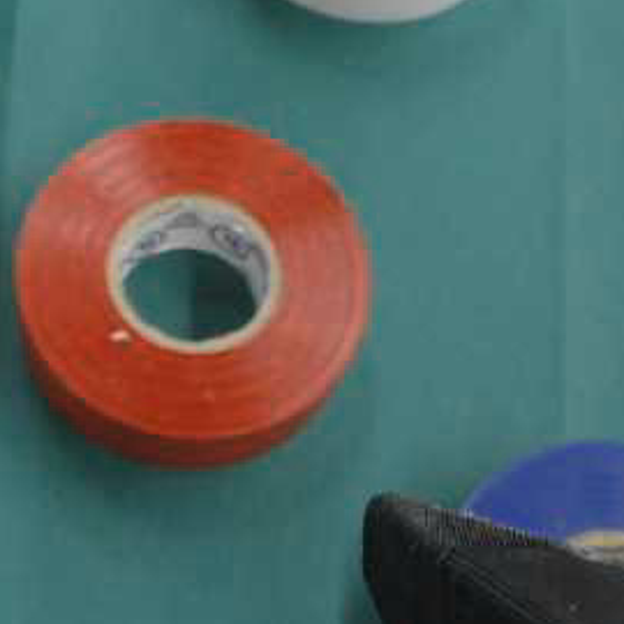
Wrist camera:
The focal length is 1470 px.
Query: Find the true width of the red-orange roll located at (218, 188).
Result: 74 millimetres.
